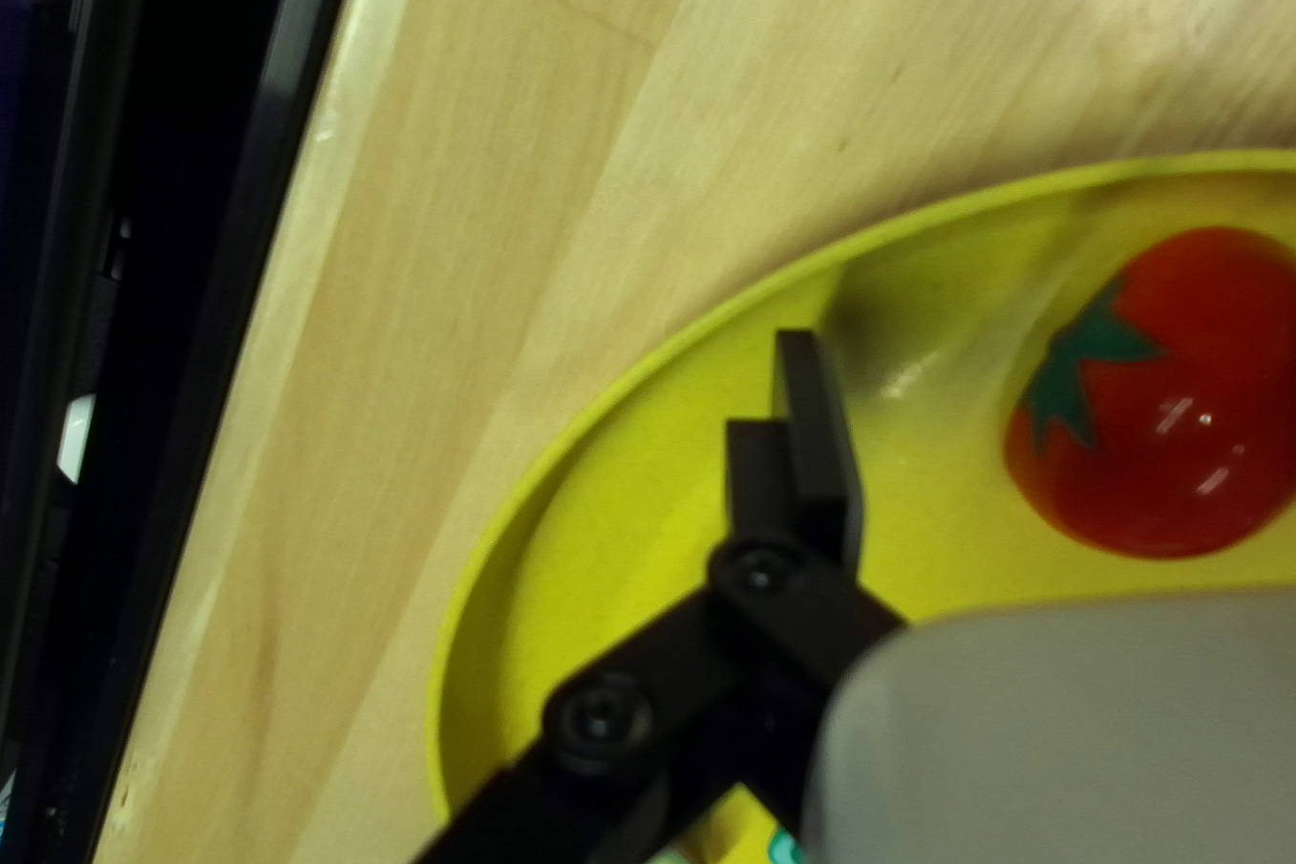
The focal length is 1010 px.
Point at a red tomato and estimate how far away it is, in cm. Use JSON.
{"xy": [1189, 392], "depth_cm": 15.1}
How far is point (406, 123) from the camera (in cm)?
15.5
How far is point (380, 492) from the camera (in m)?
0.191
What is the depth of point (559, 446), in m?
0.154
